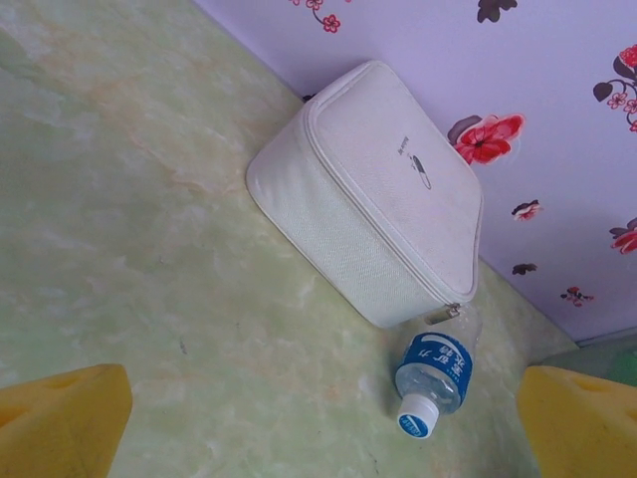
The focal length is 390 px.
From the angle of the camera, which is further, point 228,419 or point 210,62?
point 210,62

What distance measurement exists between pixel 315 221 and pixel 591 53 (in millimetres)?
385

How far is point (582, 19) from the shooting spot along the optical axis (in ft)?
1.38

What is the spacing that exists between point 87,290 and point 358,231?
7.86 inches

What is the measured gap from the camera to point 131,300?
24.6 cm

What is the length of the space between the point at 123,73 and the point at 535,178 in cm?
54.4

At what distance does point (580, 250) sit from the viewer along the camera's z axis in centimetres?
66.0

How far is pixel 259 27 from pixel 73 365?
0.42m

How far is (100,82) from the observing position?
0.30 metres

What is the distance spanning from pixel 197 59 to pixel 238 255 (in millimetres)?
213

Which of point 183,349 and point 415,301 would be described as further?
point 415,301

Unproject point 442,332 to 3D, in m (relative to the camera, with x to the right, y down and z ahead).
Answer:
(0.117, 0.089, 0.370)

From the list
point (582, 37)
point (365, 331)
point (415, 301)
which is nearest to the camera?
point (415, 301)

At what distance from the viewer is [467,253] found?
1.282 ft

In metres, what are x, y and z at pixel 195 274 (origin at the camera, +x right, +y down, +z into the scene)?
(-0.089, 0.026, 0.284)

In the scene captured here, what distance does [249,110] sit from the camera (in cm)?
41.0

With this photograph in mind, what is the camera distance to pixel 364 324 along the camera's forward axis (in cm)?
38.5

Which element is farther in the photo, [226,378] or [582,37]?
[582,37]

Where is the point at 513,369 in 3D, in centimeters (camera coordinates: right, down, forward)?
(27.9, 18.8, 55.7)

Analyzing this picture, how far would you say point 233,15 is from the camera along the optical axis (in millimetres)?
458

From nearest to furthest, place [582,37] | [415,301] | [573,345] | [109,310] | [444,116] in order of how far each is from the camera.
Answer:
[109,310]
[415,301]
[582,37]
[444,116]
[573,345]

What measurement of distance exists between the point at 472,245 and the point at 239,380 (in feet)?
0.90

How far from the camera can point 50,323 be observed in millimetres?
211
